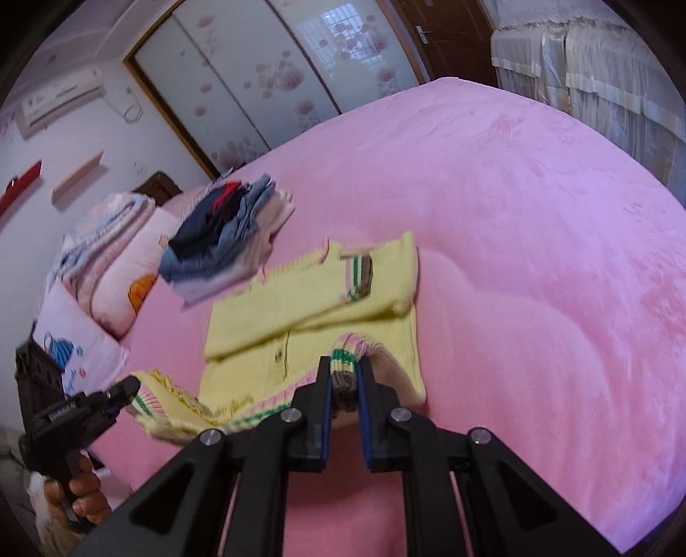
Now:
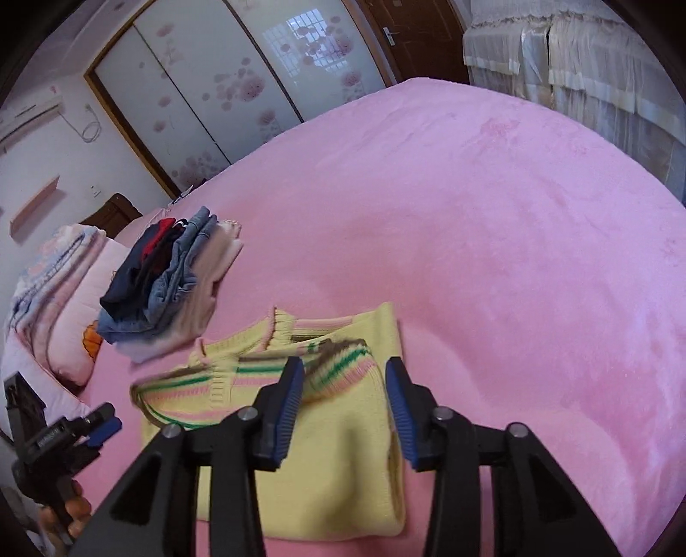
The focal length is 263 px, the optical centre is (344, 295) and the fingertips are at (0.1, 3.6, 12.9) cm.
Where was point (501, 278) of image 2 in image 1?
[487, 218]
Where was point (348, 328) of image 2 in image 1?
[381, 250]
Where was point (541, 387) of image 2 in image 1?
[513, 282]
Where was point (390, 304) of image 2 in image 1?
[410, 233]
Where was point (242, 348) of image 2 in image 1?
[301, 268]
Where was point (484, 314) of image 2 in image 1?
[473, 239]
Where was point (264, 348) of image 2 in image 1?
[320, 264]
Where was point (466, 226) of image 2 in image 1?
[467, 189]
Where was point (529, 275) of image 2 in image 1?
[506, 216]
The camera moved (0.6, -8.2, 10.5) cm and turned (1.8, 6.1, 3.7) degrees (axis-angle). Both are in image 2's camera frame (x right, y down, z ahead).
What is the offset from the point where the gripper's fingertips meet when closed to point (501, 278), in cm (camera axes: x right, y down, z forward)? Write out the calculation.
Same point in image 1: (487, 218)
Lens distortion: too large to triangulate
Estimated depth: about 19.7 cm
Right of the camera: about 13.6 cm
Down from the camera: about -1.5 cm
Offset = (right, down, depth) - fingertips = (13.6, -1.5, 19.7) - (0.1, 3.6, 12.9) = (13.5, -5.1, 6.8) cm
Would the fingertips close on that exact spot? no
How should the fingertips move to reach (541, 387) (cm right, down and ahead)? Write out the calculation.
Same point in image 1: (513, 282)
Lens distortion: too large to triangulate
Estimated depth: about 13.5 cm
Right of the camera: about 13.6 cm
Down from the camera: about 6.4 cm
Offset = (right, down, depth) - fingertips = (13.6, 6.4, 13.5) - (0.1, 3.6, 12.9) = (13.5, 2.8, 0.6) cm
Would the fingertips close on that exact spot? no
